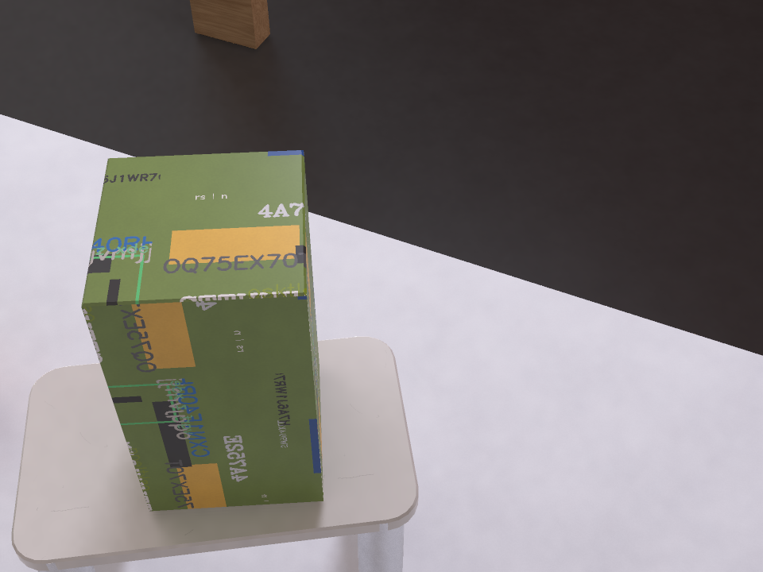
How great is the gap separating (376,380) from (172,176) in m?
0.14

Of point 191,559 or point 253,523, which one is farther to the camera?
point 191,559

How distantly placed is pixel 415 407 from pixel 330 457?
0.586 feet

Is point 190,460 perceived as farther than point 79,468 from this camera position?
No

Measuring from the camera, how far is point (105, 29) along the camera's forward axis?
2.28 metres

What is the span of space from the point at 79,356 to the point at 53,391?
0.18 metres

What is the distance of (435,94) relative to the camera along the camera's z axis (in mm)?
2117

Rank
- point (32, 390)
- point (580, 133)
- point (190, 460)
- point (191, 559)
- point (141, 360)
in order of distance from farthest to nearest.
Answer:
point (580, 133) → point (191, 559) → point (32, 390) → point (190, 460) → point (141, 360)

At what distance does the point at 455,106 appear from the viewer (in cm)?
208.9

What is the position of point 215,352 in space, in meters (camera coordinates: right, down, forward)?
(-0.055, 0.022, 0.333)

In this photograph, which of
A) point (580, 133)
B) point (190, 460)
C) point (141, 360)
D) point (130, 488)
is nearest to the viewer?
point (141, 360)

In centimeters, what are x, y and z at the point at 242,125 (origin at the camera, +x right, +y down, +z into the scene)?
(-28.2, -32.6, 204.5)

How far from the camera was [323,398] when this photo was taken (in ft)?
1.45

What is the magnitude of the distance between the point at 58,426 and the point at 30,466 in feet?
0.07

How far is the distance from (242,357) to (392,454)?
0.11 m

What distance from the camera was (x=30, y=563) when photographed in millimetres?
393

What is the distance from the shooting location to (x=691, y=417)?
59.2 centimetres

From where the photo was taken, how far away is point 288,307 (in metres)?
0.32

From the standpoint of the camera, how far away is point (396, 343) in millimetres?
629

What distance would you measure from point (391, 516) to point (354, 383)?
0.07 m

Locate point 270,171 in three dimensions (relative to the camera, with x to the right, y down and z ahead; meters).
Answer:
(-0.039, -0.040, 0.354)

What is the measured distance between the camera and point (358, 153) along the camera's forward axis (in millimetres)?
1986

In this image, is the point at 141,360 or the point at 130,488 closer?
the point at 141,360
